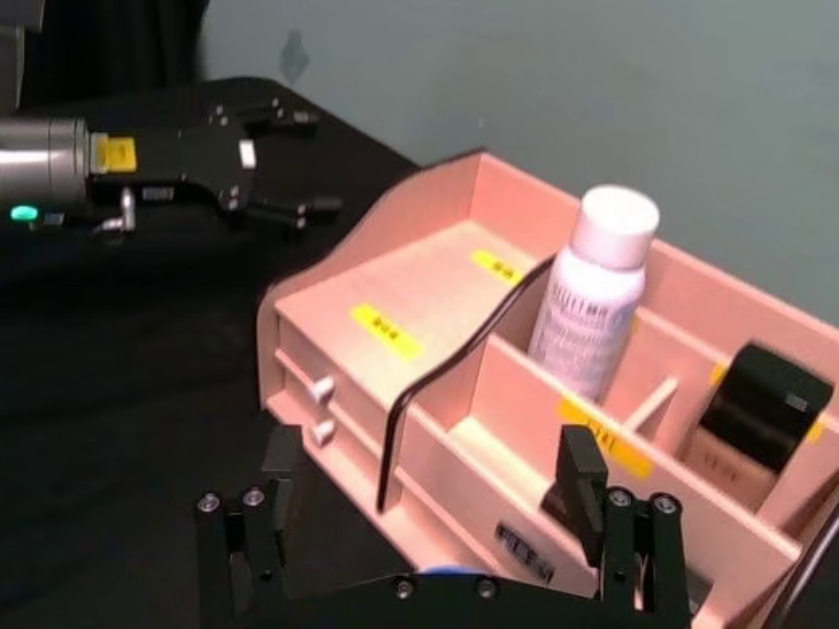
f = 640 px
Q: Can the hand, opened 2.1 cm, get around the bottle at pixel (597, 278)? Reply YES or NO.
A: NO.
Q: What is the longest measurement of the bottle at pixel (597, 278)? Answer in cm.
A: 10.2 cm.
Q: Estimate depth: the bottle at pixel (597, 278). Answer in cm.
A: 29.3 cm.
